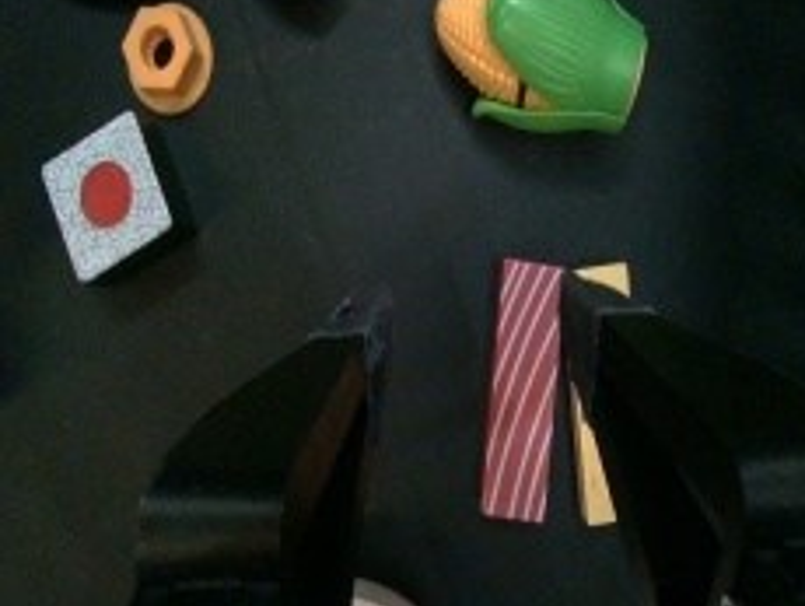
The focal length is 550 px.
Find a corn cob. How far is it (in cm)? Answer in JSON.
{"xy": [544, 47], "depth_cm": 19.3}
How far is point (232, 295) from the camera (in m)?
0.21
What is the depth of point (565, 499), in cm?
21.6
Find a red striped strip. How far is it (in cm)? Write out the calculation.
Position in the image: (523, 383)
Edge pixels: (492, 389), (555, 394)
Size in the image = √((555 - 492)² + (394 - 389)²) = 63 px
True size ≈ 2.5 cm
Depth = focal length · true size / size in the image = 550 · 2.5 / 63 = 21.8 cm
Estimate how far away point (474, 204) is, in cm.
22.2
